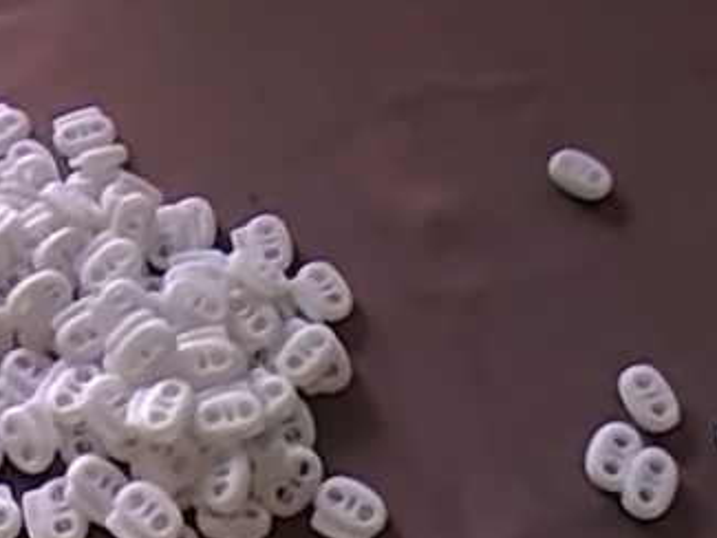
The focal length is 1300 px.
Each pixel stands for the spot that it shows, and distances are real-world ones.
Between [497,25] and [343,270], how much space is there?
0.390ft

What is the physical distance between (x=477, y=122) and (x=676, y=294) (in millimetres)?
91

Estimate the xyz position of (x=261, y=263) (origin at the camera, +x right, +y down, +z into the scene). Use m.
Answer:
(-0.032, -0.002, 0.433)

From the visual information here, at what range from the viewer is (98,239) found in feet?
1.38

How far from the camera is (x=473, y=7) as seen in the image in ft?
1.64

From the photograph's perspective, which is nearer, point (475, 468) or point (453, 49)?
point (475, 468)

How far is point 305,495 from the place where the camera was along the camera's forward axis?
399mm

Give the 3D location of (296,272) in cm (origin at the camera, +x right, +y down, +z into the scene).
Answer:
(-2.1, 0.1, 43.6)

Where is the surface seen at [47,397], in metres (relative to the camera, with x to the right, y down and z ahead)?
(-0.097, 0.041, 0.399)

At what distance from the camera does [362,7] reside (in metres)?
0.49

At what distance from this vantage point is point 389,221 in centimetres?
45.6

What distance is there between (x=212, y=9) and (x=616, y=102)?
6.04 inches

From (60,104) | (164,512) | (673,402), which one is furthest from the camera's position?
(60,104)

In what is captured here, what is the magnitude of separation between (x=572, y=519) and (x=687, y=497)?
0.04 m

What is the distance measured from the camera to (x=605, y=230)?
0.46m

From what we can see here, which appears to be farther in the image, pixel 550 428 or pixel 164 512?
pixel 550 428

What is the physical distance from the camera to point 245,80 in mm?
474

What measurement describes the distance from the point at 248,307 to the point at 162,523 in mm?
76

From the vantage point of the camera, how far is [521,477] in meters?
0.41

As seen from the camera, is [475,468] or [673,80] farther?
[673,80]

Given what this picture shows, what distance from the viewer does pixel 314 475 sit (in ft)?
1.32

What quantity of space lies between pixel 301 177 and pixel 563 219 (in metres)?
0.09

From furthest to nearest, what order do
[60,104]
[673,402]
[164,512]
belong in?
[60,104], [673,402], [164,512]
